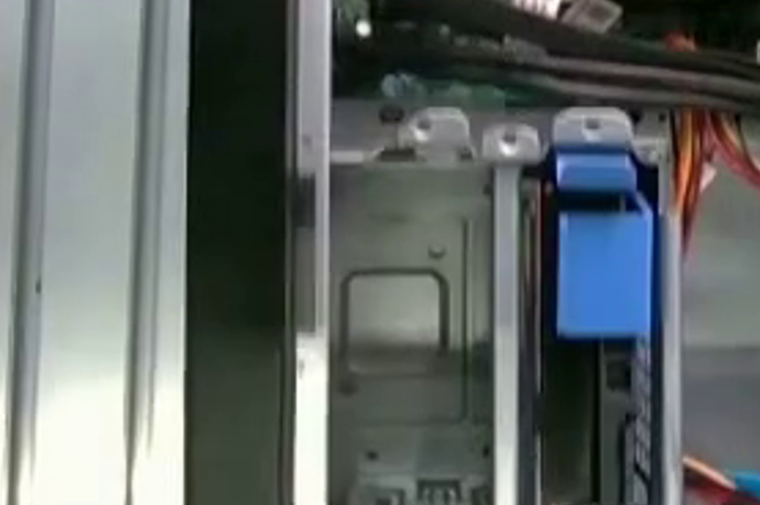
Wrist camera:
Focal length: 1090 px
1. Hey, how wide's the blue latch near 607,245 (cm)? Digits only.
2.1
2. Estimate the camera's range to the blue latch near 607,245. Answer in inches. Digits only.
9.2
